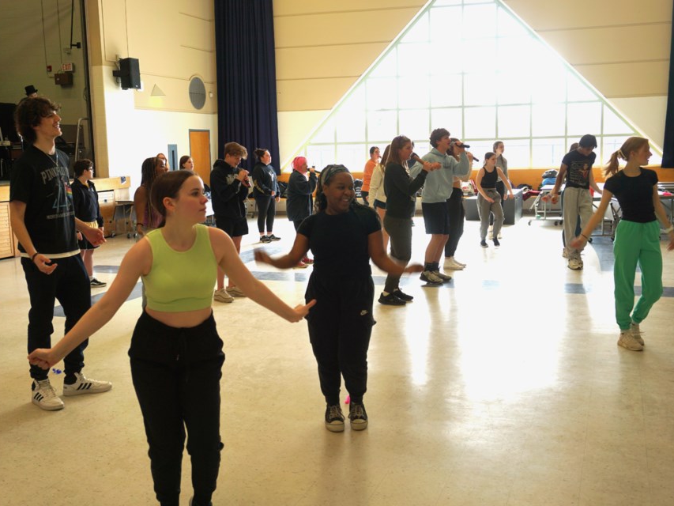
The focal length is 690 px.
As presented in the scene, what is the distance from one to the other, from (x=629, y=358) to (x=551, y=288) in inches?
92.4

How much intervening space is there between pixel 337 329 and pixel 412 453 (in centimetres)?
67

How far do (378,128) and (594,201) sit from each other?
588cm

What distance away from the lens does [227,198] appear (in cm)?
637

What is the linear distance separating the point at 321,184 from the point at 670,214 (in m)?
9.09

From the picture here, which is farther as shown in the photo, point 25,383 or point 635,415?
point 25,383

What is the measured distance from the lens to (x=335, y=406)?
11.5ft

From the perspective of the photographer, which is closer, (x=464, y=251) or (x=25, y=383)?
(x=25, y=383)

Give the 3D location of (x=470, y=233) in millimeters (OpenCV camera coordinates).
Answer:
(2206, -320, 11483)

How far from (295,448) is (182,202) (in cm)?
148

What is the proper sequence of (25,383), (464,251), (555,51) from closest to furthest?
(25,383), (464,251), (555,51)

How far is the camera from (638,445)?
3.21 meters

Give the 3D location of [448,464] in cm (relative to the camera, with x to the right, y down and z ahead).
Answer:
(49, 93, 307)

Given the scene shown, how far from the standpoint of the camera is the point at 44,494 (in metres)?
2.87

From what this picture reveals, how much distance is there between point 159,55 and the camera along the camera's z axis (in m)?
13.5

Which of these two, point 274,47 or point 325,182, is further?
point 274,47

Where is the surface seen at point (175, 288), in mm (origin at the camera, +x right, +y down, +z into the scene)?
(-538, 119, 2298)

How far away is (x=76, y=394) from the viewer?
404 centimetres

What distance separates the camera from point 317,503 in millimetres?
2755

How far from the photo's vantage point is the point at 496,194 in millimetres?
9655

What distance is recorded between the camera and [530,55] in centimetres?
1495

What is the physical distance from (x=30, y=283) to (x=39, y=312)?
0.17 metres

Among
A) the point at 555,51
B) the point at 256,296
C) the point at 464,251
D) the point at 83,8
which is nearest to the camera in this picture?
the point at 256,296
